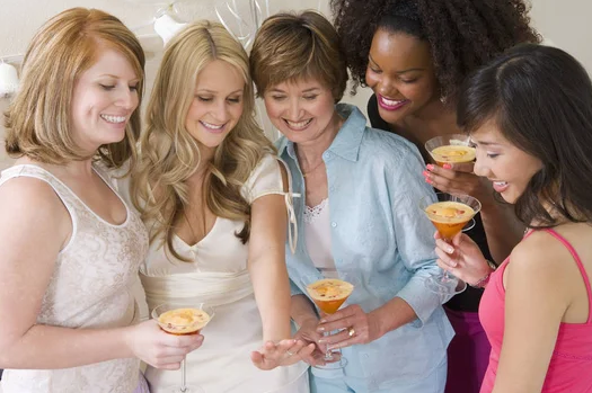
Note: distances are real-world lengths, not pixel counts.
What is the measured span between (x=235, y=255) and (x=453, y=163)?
2.22 ft

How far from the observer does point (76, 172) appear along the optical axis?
2.07 metres

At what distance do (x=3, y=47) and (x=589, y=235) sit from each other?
7.26 ft

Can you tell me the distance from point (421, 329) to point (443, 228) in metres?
0.42

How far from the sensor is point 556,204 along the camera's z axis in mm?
1787

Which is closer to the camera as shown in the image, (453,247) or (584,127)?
(584,127)

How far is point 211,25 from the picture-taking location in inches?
91.1

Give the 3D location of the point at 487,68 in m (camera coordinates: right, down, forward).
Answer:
(0.44, -0.29, 1.89)

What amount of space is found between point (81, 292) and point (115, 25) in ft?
2.19

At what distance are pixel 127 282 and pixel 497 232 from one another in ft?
3.60

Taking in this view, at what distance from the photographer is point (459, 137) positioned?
2.46m

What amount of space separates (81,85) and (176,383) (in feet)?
2.96

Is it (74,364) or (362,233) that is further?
(362,233)

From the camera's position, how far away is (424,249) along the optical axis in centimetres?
245

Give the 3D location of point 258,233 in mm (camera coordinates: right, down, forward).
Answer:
(-106, 106, 2334)

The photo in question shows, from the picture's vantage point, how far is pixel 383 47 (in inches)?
92.7

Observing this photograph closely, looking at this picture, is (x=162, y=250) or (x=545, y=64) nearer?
(x=545, y=64)

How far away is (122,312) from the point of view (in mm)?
2141

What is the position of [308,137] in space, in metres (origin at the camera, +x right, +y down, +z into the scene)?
(0.04, -0.17, 2.45)

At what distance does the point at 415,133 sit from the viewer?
2.66 meters

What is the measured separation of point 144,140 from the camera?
241cm
